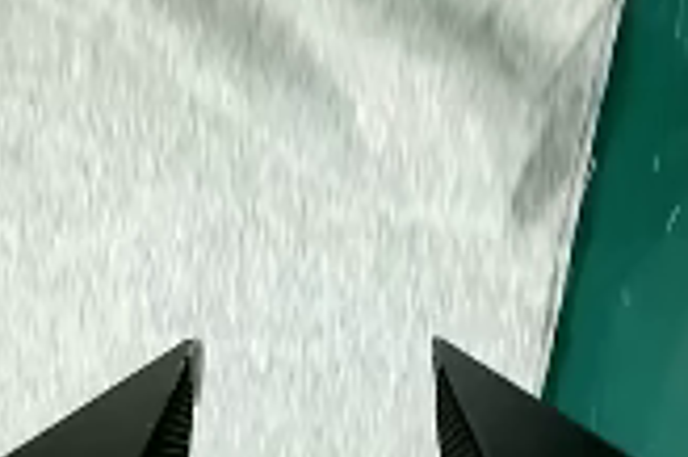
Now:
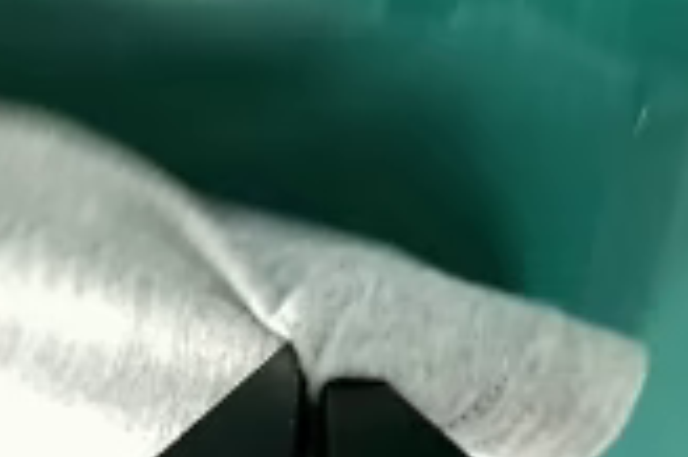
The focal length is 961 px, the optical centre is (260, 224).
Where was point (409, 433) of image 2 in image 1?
on the gripper
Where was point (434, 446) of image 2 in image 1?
on the gripper
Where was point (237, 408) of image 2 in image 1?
on the gripper
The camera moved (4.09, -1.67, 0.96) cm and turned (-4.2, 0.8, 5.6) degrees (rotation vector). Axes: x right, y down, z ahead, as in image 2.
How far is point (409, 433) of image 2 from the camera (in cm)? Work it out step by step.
Match in image 1: it moves with the camera, so can't triangulate
Depth by eye ≈ 13.1 cm
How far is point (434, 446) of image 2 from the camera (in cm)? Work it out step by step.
Match in image 1: it moves with the camera, so can't triangulate
Depth by eye ≈ 12.5 cm
